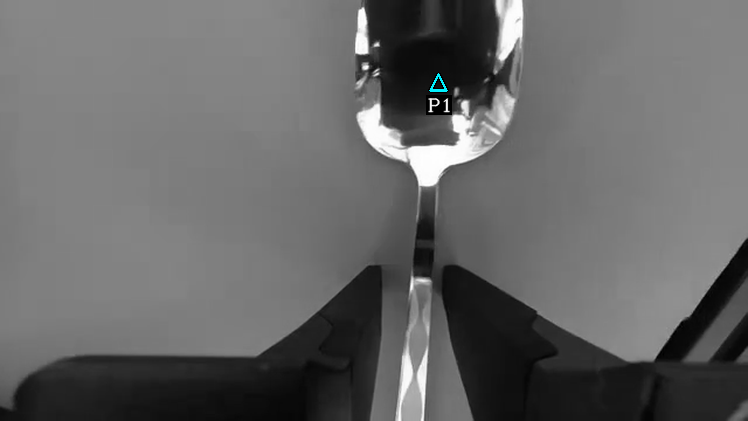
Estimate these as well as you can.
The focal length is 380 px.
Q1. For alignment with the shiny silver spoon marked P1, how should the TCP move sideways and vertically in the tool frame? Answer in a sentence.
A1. In its own frame, the gripper should go toward the shiny silver spoon marked P1 by 0.1 inches right and 2.1 inches up.

